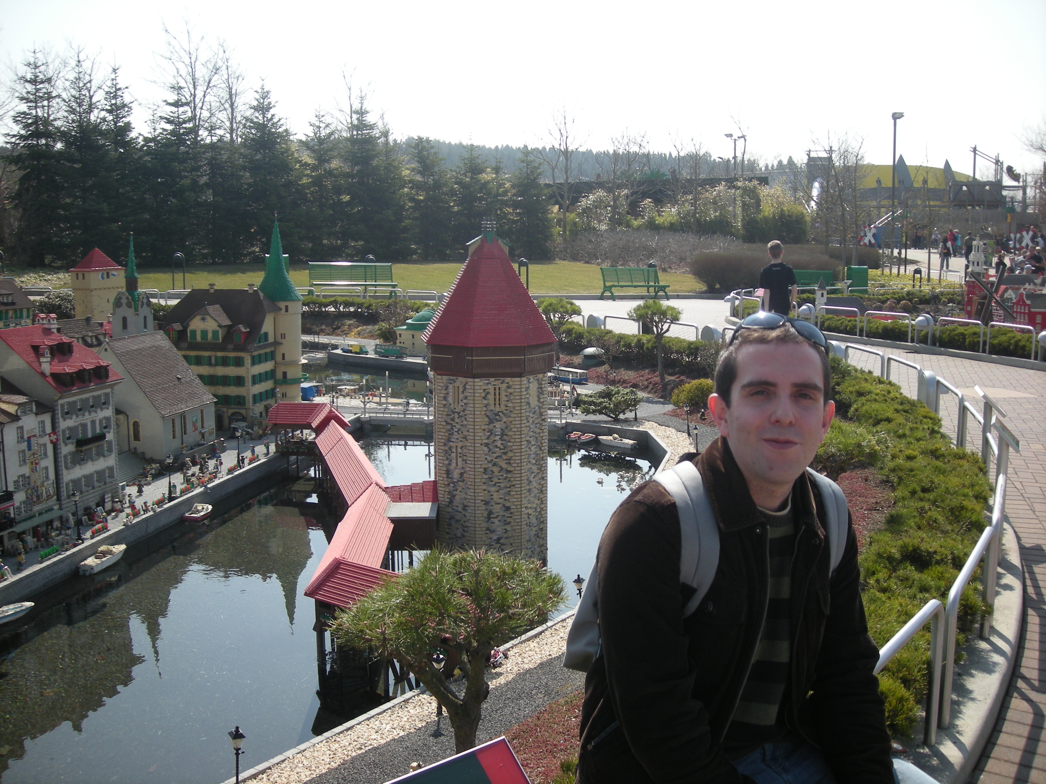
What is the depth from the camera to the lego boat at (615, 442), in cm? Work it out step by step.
Edge pixels: (598, 440), (637, 445)
Real span across the view: about 33.9 cm
Apparent span = sqrt((637 - 598)^2 + (445 - 440)^2) = 39 px
Focal length: about 1060 px
Distance from the camera = focal length * real span / apparent span = 1060 * 33.9 / 39 = 921.4 cm
